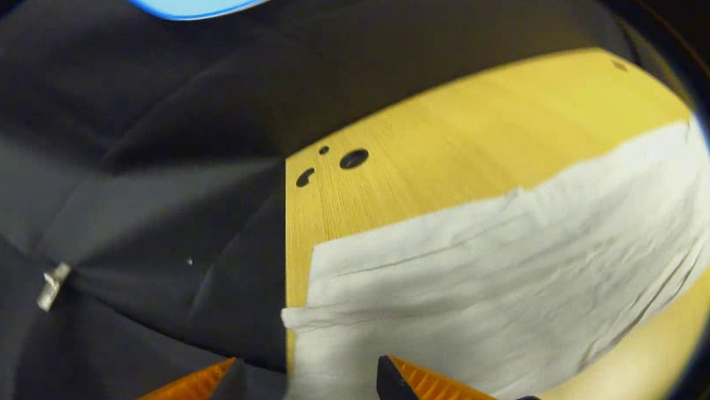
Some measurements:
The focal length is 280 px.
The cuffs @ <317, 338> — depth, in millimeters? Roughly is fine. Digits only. 248
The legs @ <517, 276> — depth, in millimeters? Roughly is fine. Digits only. 209
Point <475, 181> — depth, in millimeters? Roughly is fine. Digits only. 335
